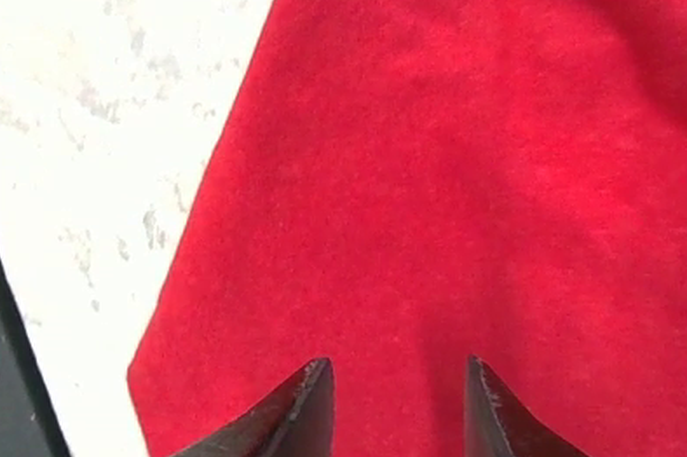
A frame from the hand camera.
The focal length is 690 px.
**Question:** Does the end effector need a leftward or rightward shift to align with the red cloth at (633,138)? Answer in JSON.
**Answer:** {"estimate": "right"}

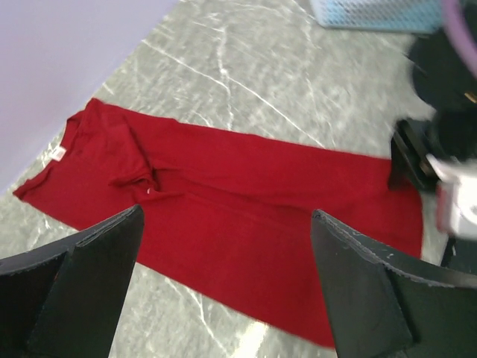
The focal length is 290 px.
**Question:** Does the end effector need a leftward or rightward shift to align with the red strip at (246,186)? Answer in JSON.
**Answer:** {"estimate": "right"}

